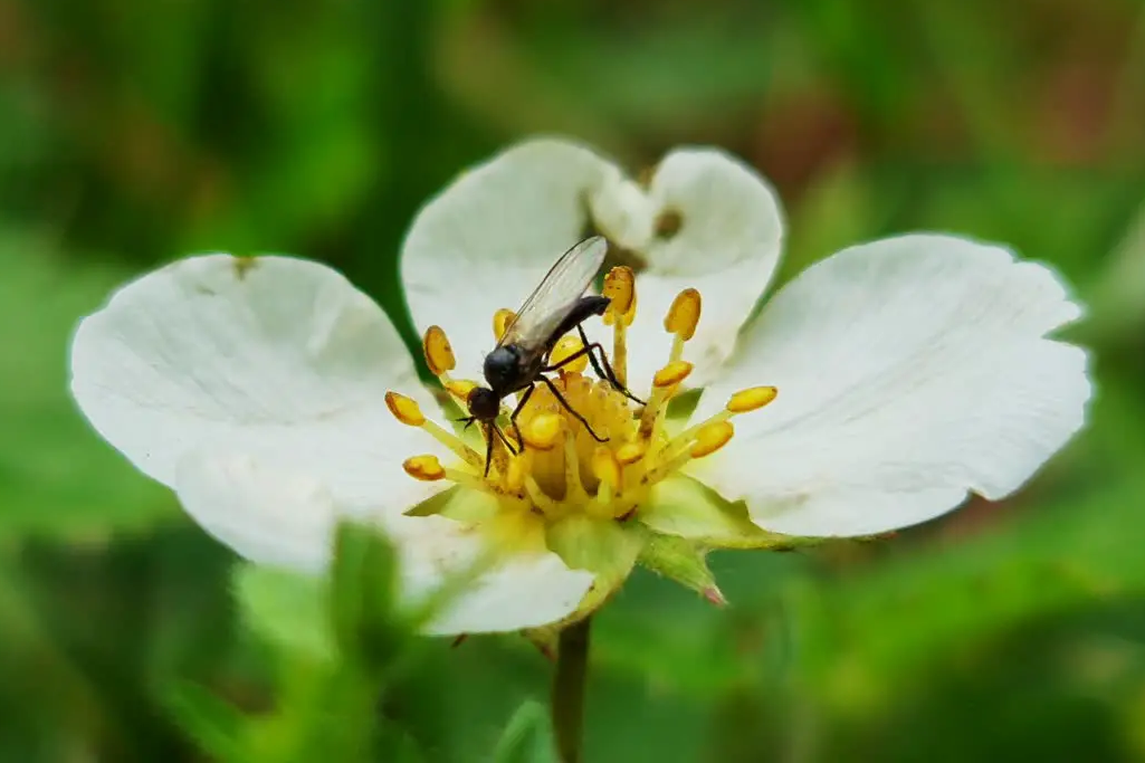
| camera range to the notched white petal near (899,387) | 43 mm |
| camera range to the black fly | 45 mm |
| camera range to the yellow stamen near (619,314) | 48 mm |
| camera range to the white flower | 44 mm |
| camera range to the flower center near (573,427) | 46 mm |
| camera range to the spot at (623,542) | 43 mm |
| distance the black fly near (540,341) to the white flower near (580,506) | 3 mm |
